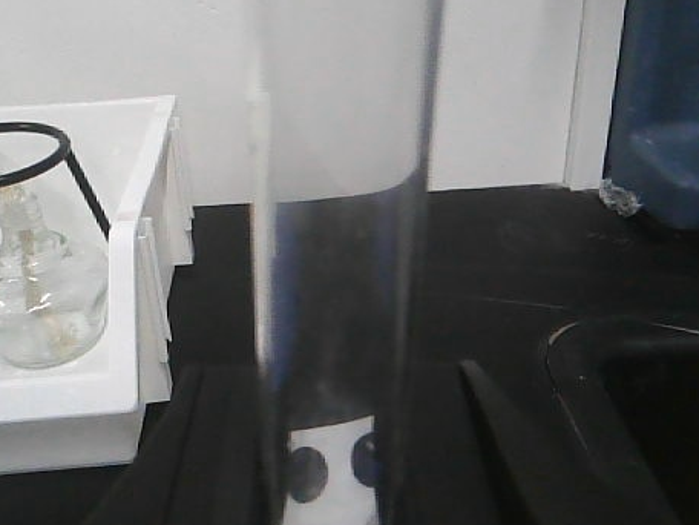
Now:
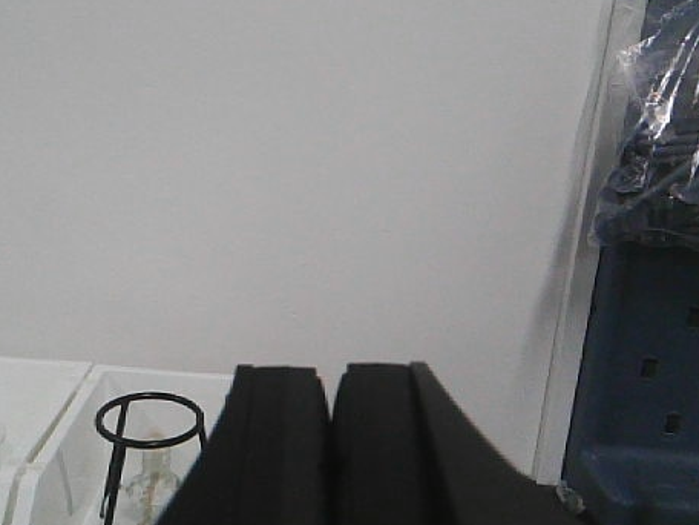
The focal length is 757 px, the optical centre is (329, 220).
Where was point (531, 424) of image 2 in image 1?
[558, 115]
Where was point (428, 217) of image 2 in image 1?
out of view
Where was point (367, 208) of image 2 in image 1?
out of view
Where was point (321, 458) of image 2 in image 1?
on the gripper
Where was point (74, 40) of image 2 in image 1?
out of view
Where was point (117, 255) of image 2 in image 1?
out of view
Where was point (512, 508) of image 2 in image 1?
on the gripper
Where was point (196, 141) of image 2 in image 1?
out of view
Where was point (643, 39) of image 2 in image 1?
out of view
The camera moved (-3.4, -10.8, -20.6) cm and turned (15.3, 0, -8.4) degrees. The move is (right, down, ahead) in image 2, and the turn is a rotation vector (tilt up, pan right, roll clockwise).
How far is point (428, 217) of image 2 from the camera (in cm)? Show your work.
In image 1: out of view, so can't triangulate
Depth ≈ 73.7 cm
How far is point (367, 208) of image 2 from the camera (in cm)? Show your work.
In image 1: out of view, so can't triangulate
Depth ≈ 73.4 cm
